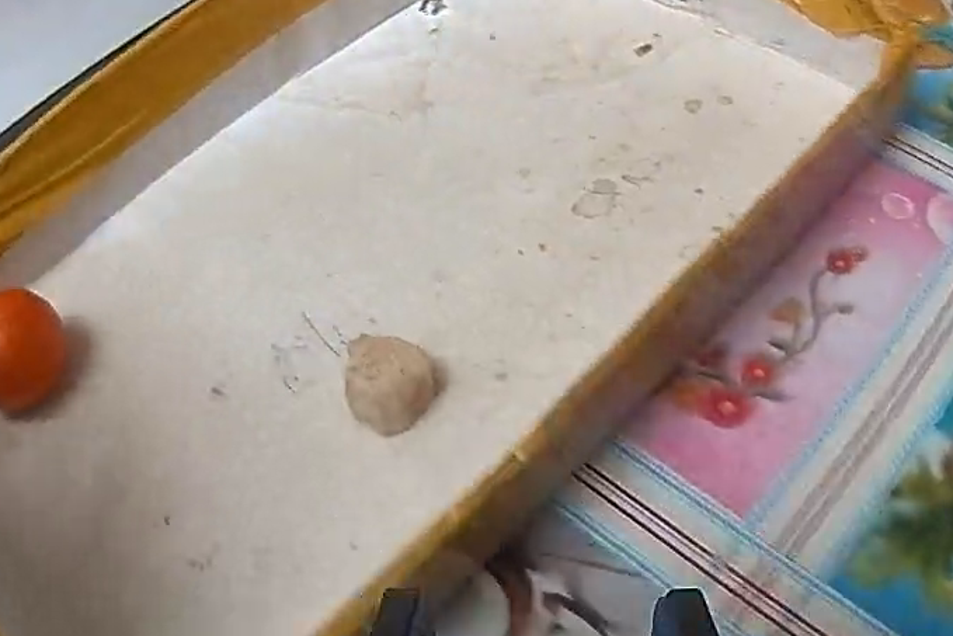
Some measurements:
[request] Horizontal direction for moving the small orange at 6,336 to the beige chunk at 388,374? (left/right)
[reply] Right
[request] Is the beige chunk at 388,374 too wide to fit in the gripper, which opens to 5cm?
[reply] No
